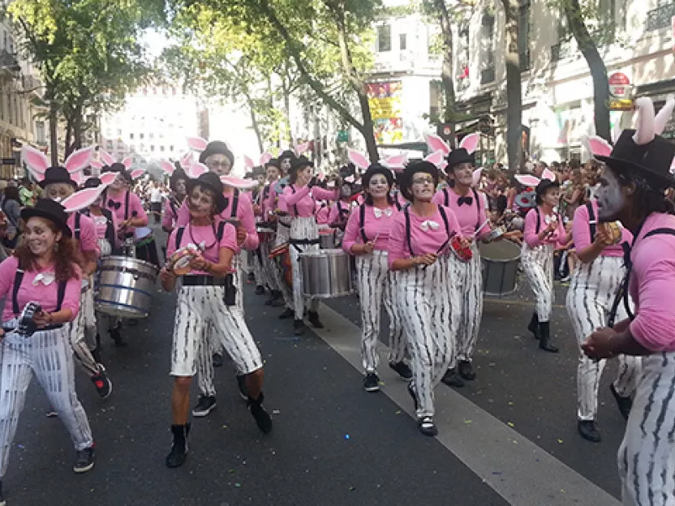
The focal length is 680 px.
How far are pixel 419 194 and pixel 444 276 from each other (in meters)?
0.69

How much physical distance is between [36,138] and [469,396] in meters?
59.5

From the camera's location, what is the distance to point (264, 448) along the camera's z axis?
4.81 m

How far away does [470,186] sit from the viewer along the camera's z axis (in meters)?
6.52

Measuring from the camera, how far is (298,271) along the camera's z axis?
8.63 metres

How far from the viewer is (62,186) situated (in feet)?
20.2

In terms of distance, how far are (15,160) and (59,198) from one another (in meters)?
32.4

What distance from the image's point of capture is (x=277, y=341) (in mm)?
8080

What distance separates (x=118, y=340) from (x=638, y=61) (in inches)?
655

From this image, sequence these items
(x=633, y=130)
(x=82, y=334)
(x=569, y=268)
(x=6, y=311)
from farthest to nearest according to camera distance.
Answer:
(x=569, y=268)
(x=82, y=334)
(x=6, y=311)
(x=633, y=130)

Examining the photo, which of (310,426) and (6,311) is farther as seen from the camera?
(310,426)

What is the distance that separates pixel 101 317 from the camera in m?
8.90

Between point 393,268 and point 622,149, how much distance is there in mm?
2669

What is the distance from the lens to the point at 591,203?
15.6ft

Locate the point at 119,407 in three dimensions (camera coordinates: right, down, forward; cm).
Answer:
(-185, 131, 584)

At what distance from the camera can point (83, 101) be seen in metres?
30.7

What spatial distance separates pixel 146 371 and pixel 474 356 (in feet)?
11.1

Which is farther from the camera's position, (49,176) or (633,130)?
(49,176)

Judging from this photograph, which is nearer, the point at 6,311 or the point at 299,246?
the point at 6,311

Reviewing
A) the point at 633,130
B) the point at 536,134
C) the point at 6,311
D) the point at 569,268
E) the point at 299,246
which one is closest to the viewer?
the point at 633,130

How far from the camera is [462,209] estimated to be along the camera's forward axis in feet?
21.3

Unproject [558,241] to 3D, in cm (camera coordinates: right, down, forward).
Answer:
(233, -12, 707)

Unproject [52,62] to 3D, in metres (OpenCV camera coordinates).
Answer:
(-11.84, -7.94, 28.67)
